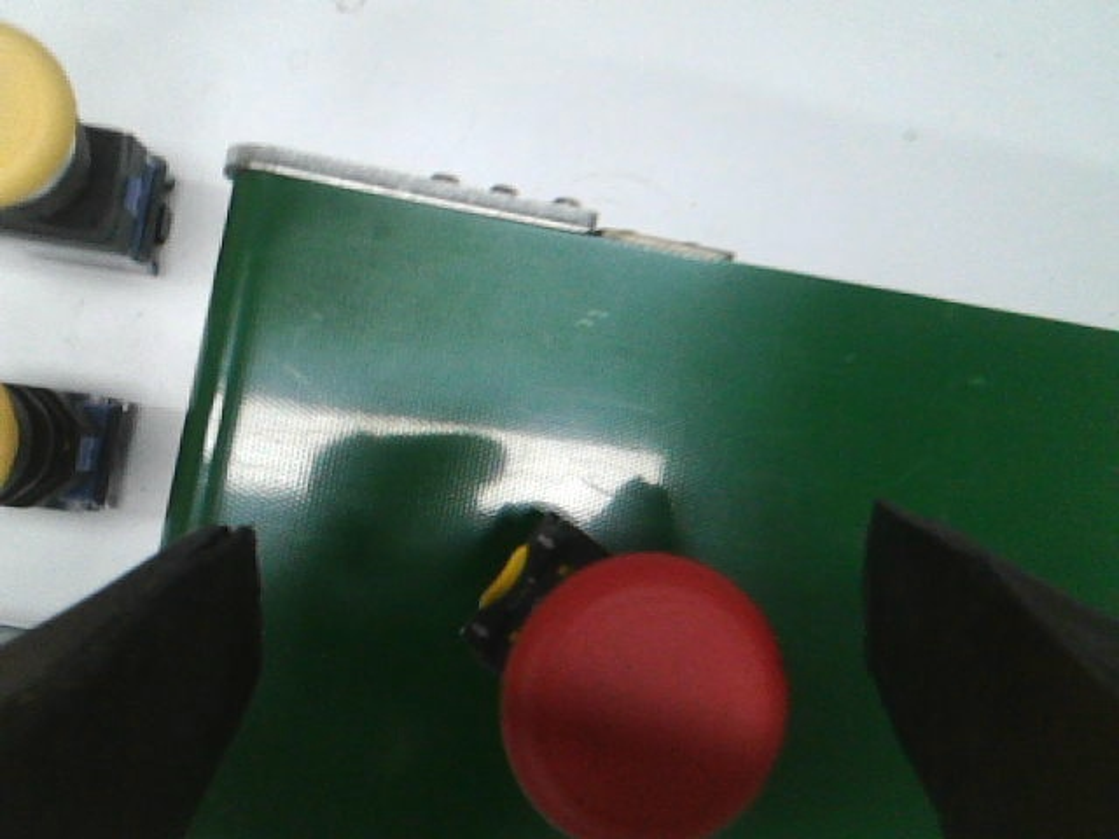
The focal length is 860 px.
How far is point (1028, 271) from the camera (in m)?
0.282
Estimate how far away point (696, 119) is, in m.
0.271
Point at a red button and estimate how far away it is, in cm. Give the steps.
Position in the image: (647, 689)
Endpoints: (502, 696), (787, 696)
Size in pixels = 787 - 502 = 285 px
Actual size ≈ 3.8 cm
Depth = focal length × actual size / size in pixels = 860 × 3.8 / 285 = 11.5 cm
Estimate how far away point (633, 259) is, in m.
0.191
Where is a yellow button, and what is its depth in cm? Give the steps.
Position in the image: (37, 95)
Endpoints: (38, 42), (38, 193)
Size in pixels = 193 - 42 = 151 px
Actual size ≈ 2.9 cm
Depth = focal length × actual size / size in pixels = 860 × 2.9 / 151 = 16.5 cm
